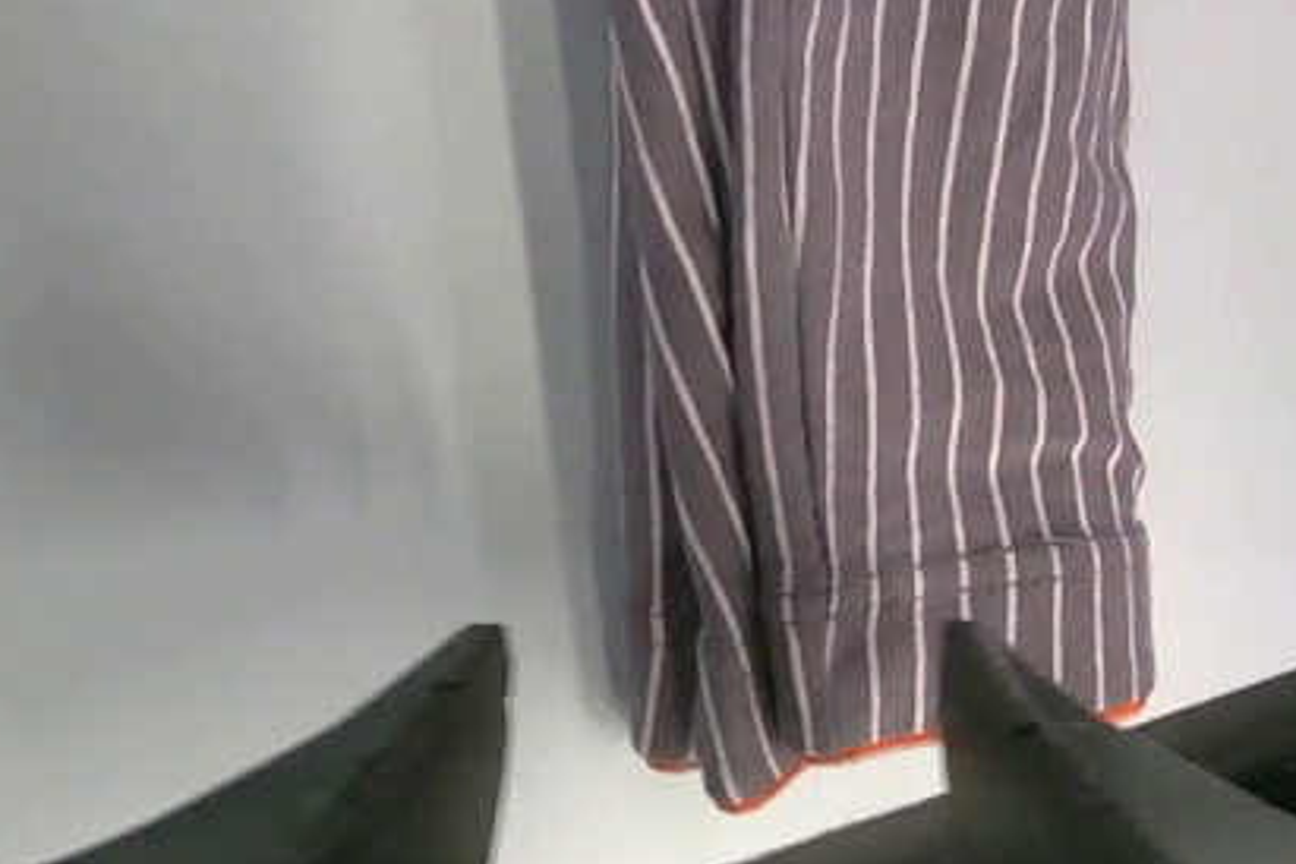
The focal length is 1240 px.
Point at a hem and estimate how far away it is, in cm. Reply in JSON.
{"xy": [884, 685], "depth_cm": 16.9}
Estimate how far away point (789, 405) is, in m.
0.157
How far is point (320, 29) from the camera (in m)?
0.148
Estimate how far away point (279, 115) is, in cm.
14.8
